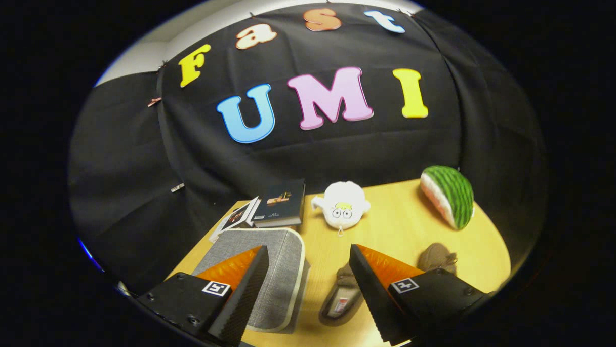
Input: Please compare the point at column 201, row 126 and the point at column 369, row 247 and say which is nearer to the camera. Reply in plain English.
Output: The point at column 369, row 247 is nearer.
Input: Please compare the point at column 231, row 285 and the point at column 208, row 86 and say which is nearer to the camera. Reply in plain English.
Output: The point at column 231, row 285 is nearer.
Input: Please compare the point at column 374, row 187 and the point at column 285, row 230 and say which is nearer to the camera. Reply in plain English.
Output: The point at column 285, row 230 is nearer.
Input: Quick one: depth of the point at column 334, row 213? Reply in plain English.
Output: I'd say 50.8 centimetres.
Input: Compute the norm of the vector from the point at column 374, row 187 to the point at column 369, row 247. Reply in plain English.
Output: Estimated: 39.2 centimetres.
